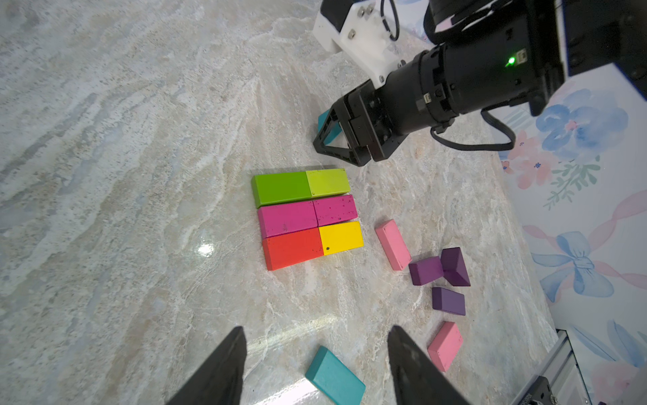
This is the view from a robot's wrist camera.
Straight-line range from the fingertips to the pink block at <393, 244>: 9.1 in.
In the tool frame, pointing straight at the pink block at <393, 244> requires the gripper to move down.
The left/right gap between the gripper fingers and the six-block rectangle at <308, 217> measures 0.4 in to the left.
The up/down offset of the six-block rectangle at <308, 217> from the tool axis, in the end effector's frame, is 1.3 in down.
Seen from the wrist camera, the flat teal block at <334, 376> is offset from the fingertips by 0.6 in to the right.
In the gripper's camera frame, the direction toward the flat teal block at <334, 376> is down.
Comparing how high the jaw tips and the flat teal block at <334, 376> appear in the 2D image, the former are higher.
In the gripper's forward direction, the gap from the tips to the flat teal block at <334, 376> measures 2.5 in.
